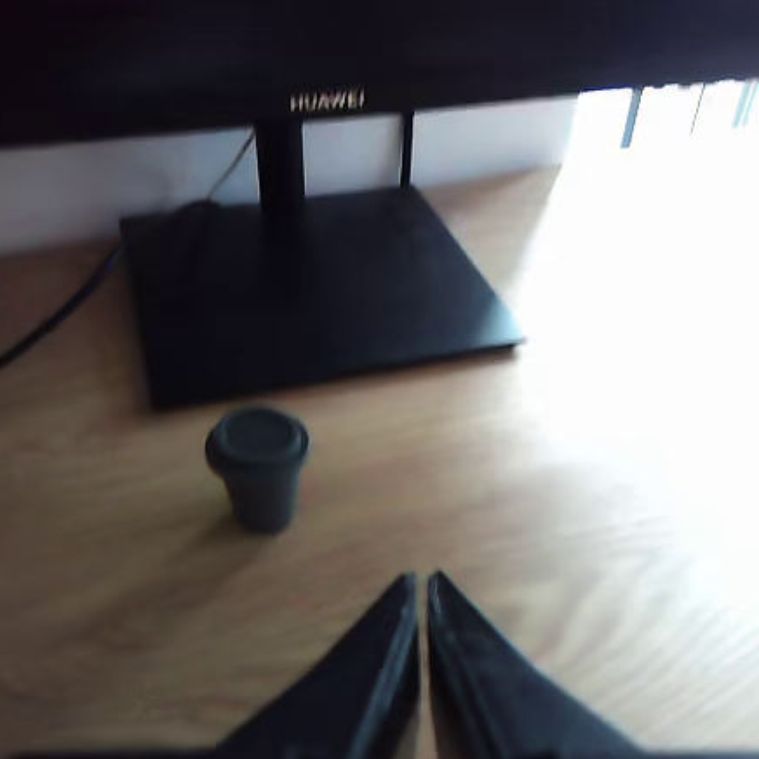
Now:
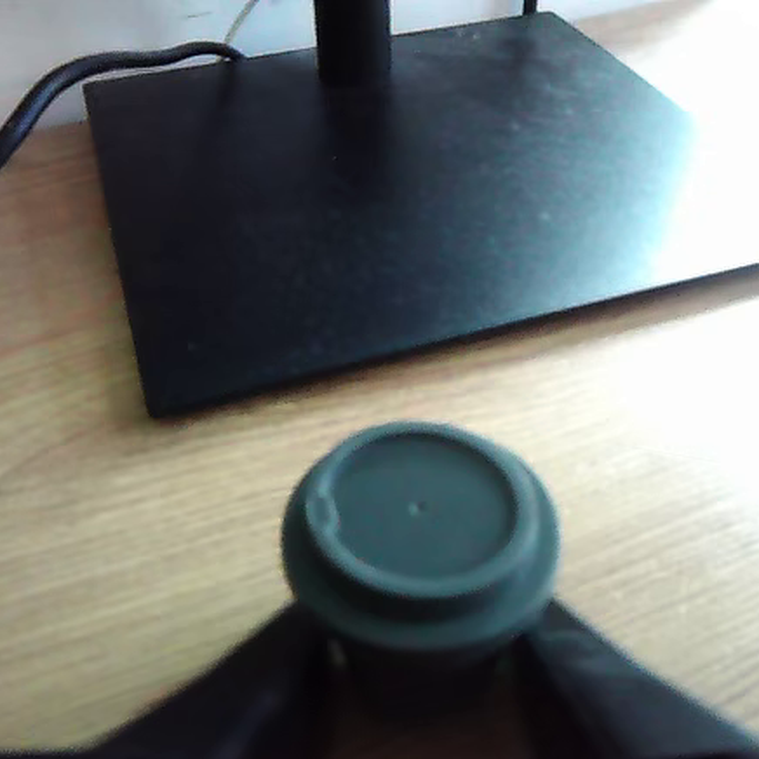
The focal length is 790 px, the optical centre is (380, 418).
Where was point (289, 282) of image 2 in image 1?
[231, 345]
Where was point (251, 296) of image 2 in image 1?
[210, 351]
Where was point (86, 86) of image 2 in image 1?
[122, 220]
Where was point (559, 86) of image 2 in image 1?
[402, 239]
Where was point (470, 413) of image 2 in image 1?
[314, 414]
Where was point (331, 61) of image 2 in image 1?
[270, 216]
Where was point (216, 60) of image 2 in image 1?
[202, 209]
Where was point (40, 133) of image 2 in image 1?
[91, 244]
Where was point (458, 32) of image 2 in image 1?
[353, 196]
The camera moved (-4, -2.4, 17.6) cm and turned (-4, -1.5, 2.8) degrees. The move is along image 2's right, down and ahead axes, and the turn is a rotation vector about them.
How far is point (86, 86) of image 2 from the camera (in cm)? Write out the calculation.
In image 1: (122, 220)
Lens distortion: small
With the camera's turn undone = (122, 220) rotated by (4, 1.5, -2.8) degrees = (129, 175)
Shift in y = 175 - 86 = 89 px
Pixels from centre = 175 - 418 = -243 px
Depth = (focal length * move down - pixels from centre * move ahead) / shift = (790 * (-2.4) - (-243) * 17.6) / 89 = (-1896 - (-4276.8)) / 89 = 2380.8 / 89 = 26.8 cm
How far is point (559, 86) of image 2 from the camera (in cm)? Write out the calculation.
In image 1: (402, 239)
Lens distortion: small
With the camera's turn undone = (402, 239) rotated by (4, 1.5, -2.8) degrees = (413, 178)
Shift in x = 413 - 559 = -146 px
Pixels from centre = 413 - 380 = 33 px
Depth = (focal length * move right - pixels from centre * move ahead) / shift = (790 * (-4) - 33 * 17.6) / (-146) = (-3160 - 580.8) / (-146) = -3740.8 / (-146) = 25.6 cm
